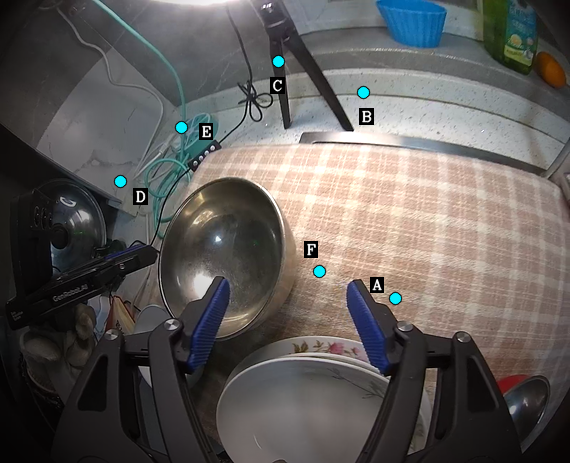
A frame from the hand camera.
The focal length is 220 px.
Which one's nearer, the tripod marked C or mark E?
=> The tripod marked C, it seems.
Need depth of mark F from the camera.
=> About 20.6 cm.
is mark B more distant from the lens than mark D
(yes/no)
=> No
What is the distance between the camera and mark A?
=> 16.9 cm.
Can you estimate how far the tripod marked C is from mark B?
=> They're about 16.0 cm apart.
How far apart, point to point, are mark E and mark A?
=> Just about 61.1 cm.
